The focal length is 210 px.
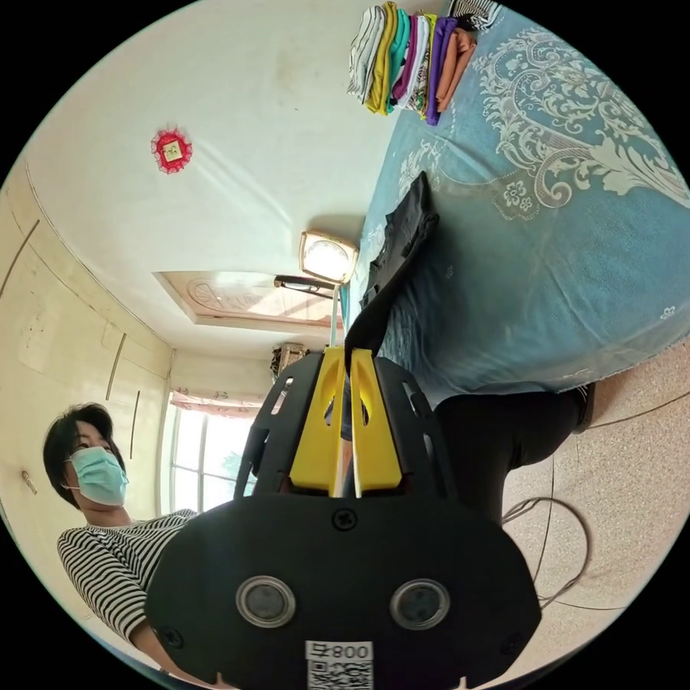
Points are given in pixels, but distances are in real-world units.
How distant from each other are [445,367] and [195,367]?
4.791m

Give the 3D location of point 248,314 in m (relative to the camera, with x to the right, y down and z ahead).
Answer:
(-1.403, -0.450, 2.892)

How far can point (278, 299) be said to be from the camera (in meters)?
2.497

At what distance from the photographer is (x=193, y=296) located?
7.873 ft

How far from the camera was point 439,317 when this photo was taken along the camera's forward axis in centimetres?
42.2

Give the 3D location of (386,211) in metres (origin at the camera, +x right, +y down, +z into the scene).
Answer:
(0.197, -0.632, 0.889)

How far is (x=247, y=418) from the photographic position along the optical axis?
3642 mm

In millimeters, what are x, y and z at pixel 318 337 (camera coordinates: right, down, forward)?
(-409, -120, 3238)

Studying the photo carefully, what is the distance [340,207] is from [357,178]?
0.809 ft

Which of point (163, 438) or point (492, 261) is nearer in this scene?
point (492, 261)

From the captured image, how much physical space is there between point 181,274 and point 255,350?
199.6 cm

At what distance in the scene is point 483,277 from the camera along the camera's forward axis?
295 millimetres

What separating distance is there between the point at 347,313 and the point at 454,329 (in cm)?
137.2

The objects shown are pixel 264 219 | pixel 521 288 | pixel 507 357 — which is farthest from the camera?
pixel 264 219

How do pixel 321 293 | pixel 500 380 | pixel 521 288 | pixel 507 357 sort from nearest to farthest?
pixel 521 288, pixel 507 357, pixel 500 380, pixel 321 293

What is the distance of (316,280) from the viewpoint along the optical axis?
6.616ft

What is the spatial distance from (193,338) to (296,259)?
2878mm

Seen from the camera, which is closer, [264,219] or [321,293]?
[264,219]

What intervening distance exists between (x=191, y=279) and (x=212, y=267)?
547mm

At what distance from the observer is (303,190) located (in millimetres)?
1146

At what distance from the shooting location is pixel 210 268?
5.970 feet

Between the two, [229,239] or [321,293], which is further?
[321,293]

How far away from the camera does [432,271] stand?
0.462m
